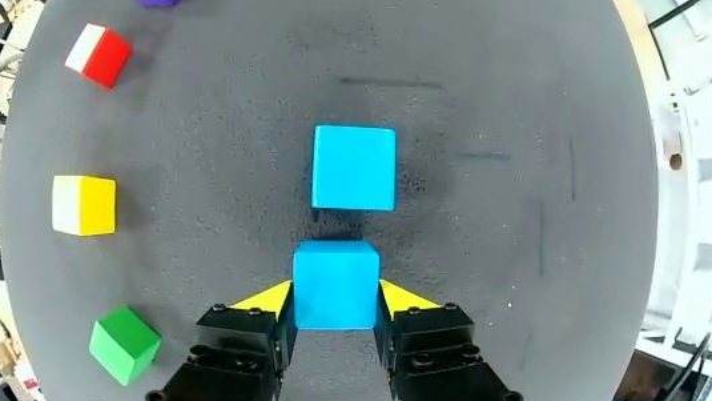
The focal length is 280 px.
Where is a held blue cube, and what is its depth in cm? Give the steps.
Position in the image: (334, 287)
Edges: (292, 284), (379, 287)
Apparent span = sqrt((379 - 292)^2 + (287 - 284)^2) = 87 px
Physical span ≈ 2.9 cm
Depth = focal length * physical span / apparent span = 280 * 2.9 / 87 = 9.3 cm
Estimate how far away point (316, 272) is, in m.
0.091
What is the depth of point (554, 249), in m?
0.134
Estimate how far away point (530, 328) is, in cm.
13.0
